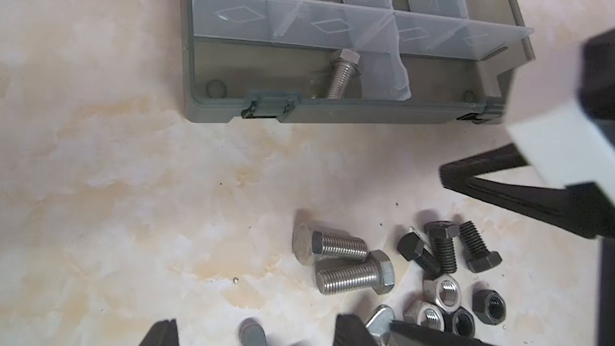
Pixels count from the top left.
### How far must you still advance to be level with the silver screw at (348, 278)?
12.5 centimeters

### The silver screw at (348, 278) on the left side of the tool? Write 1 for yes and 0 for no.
0

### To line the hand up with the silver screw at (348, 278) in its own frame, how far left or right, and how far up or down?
right: 6.7 centimeters; down: 11.5 centimeters

